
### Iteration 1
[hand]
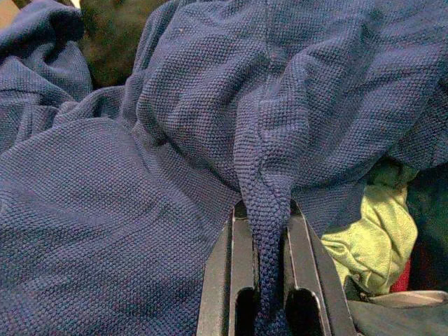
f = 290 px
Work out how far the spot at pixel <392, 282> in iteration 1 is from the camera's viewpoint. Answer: ~15 centimeters

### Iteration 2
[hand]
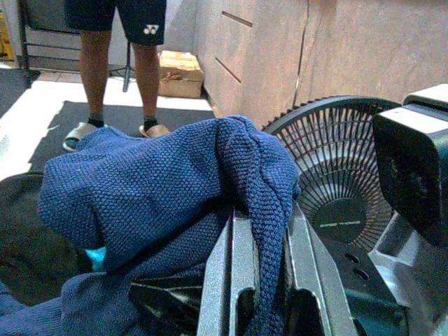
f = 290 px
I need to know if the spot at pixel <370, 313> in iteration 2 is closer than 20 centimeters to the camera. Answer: yes
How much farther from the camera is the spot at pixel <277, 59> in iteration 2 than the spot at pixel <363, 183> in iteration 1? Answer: 89 centimeters
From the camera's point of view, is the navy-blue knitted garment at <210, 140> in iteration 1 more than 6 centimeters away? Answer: yes
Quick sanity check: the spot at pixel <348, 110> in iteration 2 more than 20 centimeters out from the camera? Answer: yes
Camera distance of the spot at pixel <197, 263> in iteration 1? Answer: ~10 centimeters
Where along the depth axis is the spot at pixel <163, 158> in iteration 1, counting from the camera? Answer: ~13 centimeters
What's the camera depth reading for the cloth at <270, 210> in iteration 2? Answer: ~7 centimeters
